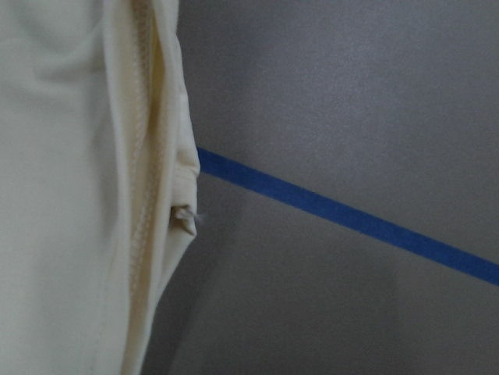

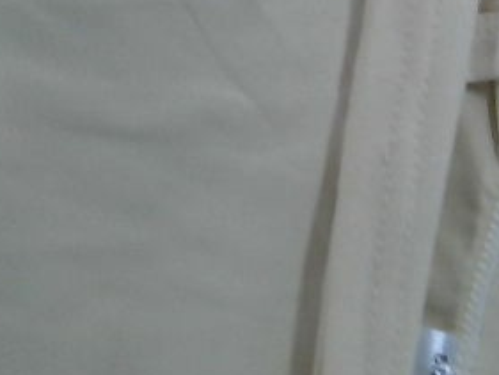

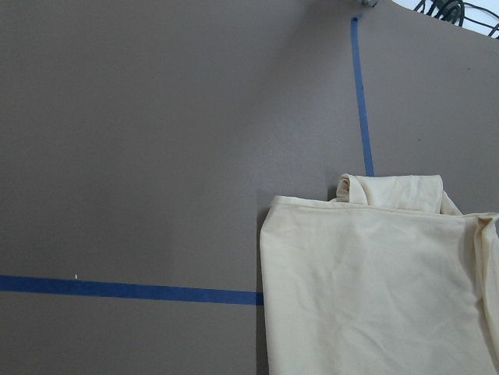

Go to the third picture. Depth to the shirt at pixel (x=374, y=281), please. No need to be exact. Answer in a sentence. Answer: From where the picture was taken, the shirt at pixel (x=374, y=281) is about 32 centimeters away.
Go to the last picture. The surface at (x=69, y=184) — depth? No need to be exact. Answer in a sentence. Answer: The surface at (x=69, y=184) sits 28 centimeters from the camera.
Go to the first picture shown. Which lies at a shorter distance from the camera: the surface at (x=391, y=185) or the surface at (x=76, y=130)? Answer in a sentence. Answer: Of the surface at (x=391, y=185) and the surface at (x=76, y=130), the shallower in depth is the surface at (x=76, y=130).
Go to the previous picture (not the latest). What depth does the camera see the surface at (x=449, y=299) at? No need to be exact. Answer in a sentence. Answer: The surface at (x=449, y=299) sits 21 centimeters from the camera.
